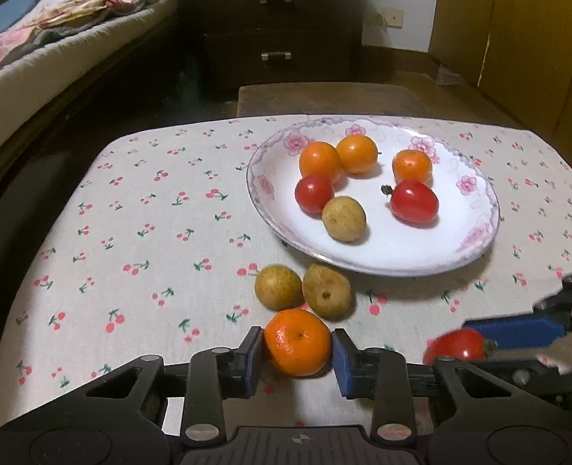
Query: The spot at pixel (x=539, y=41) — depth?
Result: 59.3 cm.
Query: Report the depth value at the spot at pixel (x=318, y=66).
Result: 96.9 cm.
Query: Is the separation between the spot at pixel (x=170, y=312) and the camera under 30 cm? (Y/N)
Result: Y.
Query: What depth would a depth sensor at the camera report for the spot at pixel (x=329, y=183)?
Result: 22.1 cm.
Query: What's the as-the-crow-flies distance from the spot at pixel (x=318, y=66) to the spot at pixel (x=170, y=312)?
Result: 100.2 cm.
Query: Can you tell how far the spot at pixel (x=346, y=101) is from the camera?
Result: 42.9 cm.
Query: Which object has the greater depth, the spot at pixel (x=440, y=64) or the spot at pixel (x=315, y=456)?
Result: The spot at pixel (x=440, y=64).
